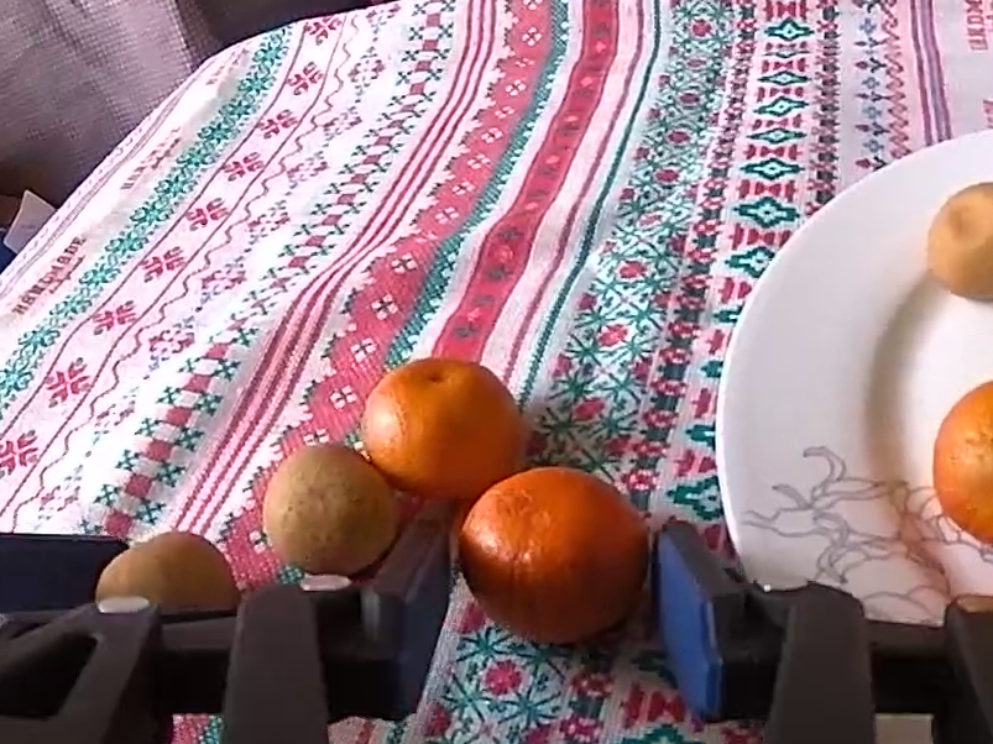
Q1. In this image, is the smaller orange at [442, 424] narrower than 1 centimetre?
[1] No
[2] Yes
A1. [1] No

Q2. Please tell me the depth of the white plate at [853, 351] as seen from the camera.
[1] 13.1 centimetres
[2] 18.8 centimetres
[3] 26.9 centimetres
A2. [2] 18.8 centimetres

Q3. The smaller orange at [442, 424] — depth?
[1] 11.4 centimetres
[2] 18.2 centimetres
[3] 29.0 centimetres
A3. [2] 18.2 centimetres

